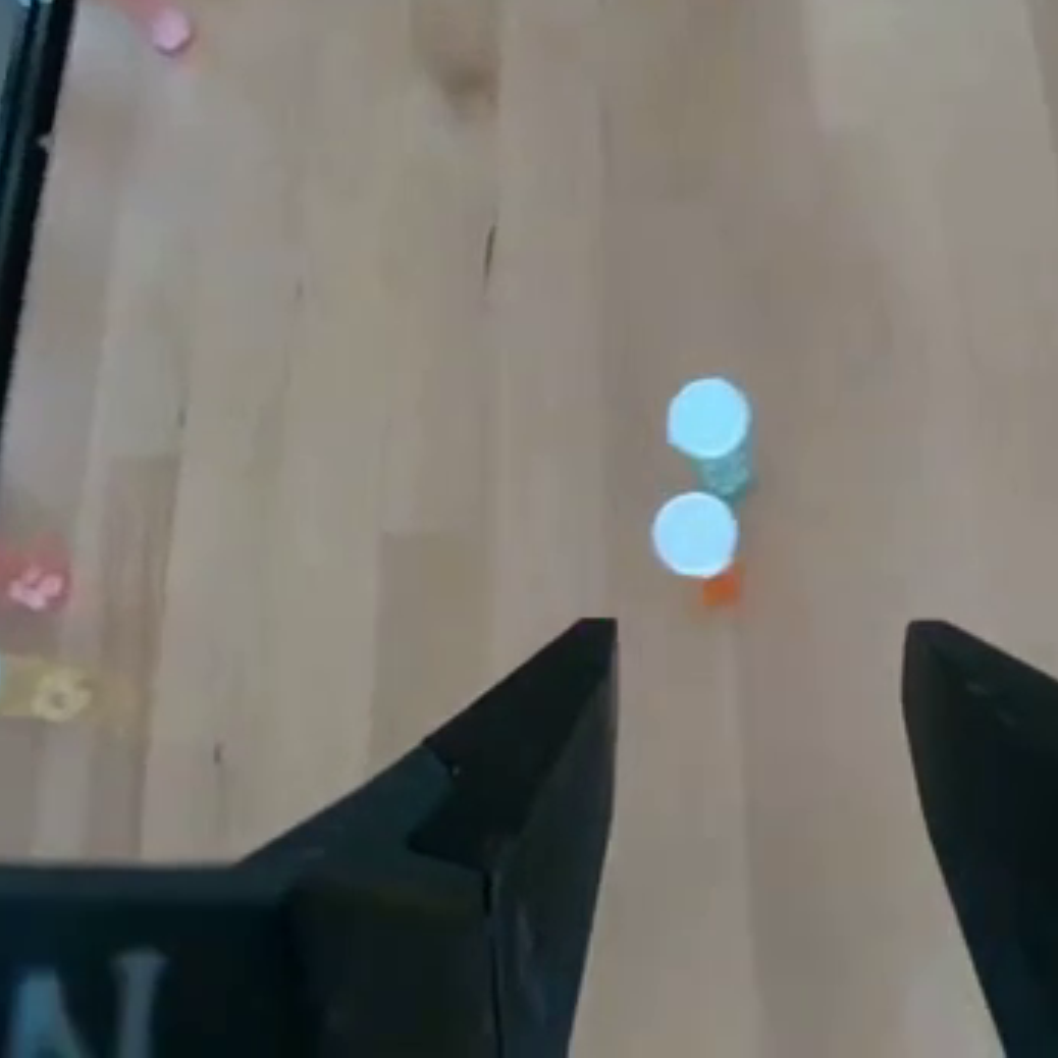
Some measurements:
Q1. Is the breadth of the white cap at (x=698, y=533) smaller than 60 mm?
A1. yes

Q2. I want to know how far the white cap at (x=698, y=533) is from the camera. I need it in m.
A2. 0.314 m

